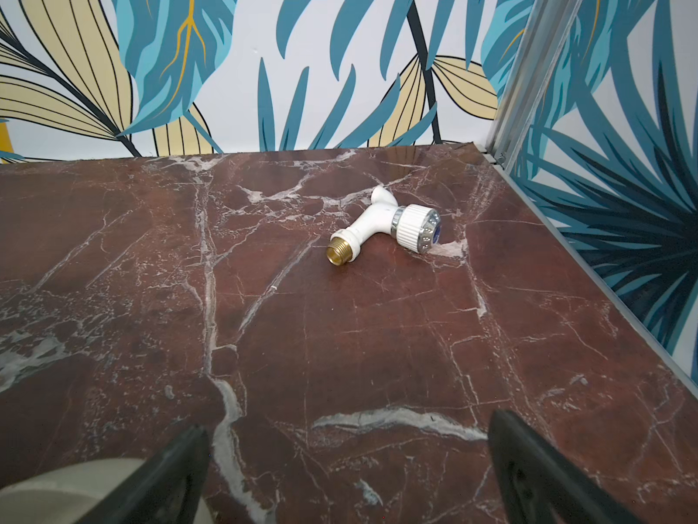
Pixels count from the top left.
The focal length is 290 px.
true distance the surface at (300, 329) to the surface at (387, 357):
6.7 centimetres
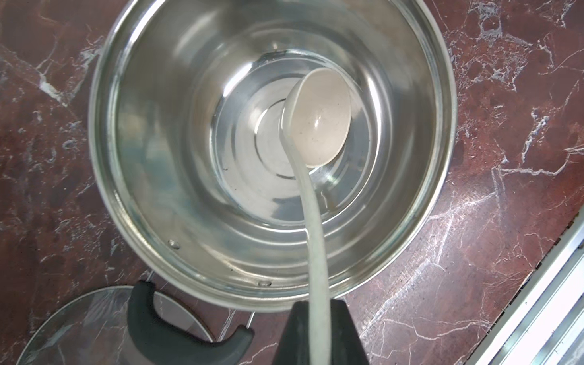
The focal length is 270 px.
true distance the surface at (339, 219) to the surface at (35, 158):
36.1 centimetres
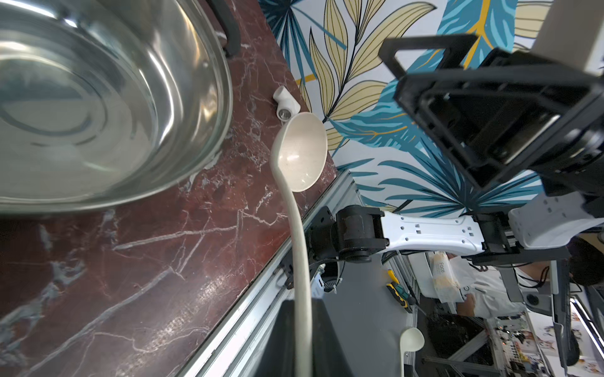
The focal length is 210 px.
true distance the surface at (423, 183) to the surface at (284, 312):
64.2 centimetres
